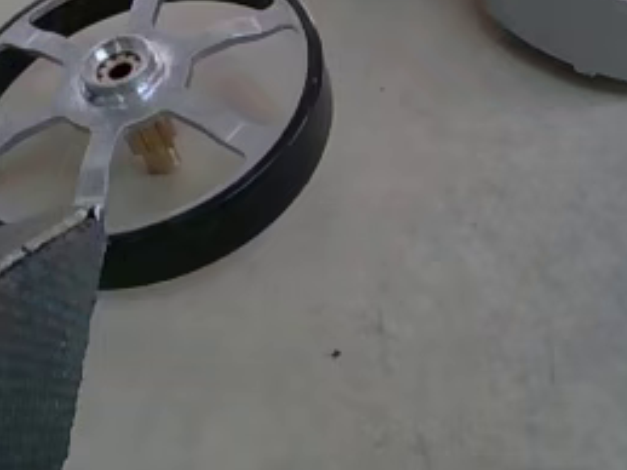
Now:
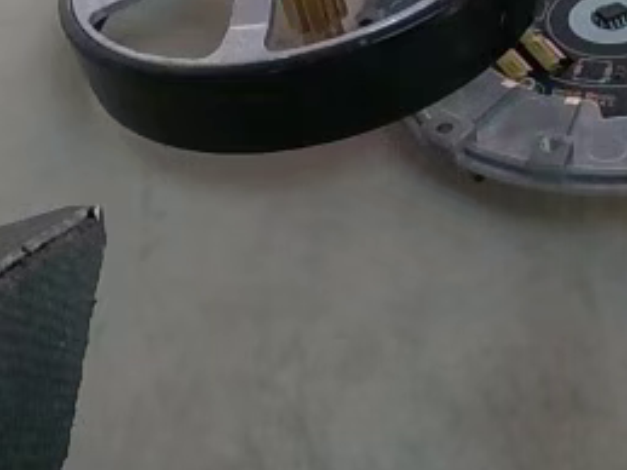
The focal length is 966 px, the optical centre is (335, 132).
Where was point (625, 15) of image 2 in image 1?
moved
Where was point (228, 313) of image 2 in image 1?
[112, 464]
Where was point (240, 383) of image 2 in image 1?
out of view
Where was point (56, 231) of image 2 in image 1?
on the gripper
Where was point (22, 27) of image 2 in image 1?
out of view
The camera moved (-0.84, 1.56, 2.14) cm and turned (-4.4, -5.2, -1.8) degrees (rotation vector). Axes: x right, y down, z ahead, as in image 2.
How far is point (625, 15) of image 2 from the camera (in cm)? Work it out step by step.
Match in image 1: it moved, so can't triangulate
Estimated depth ≈ 17.5 cm
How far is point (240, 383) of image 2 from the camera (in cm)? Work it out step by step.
Match in image 1: out of view, so can't triangulate
Estimated depth ≈ 14.3 cm
